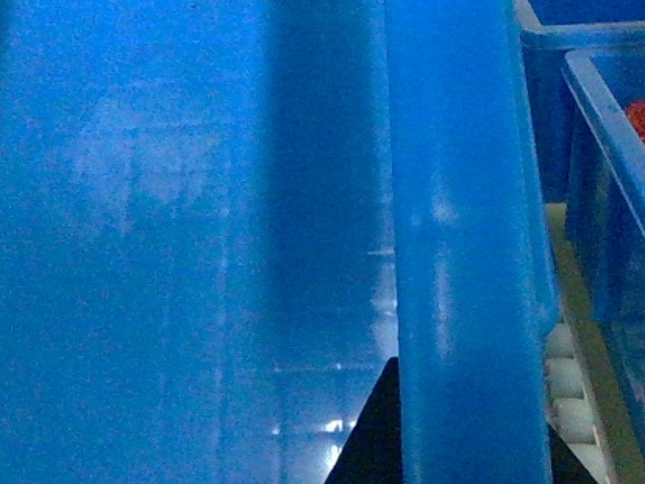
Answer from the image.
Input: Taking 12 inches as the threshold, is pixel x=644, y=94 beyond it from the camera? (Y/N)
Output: Y.
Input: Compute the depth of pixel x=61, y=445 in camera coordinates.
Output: 9.0 inches.
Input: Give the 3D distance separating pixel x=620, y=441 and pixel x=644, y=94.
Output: 10.6 inches.
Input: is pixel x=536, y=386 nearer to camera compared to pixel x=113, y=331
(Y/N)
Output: Y.
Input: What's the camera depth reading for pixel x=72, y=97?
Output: 11.0 inches.
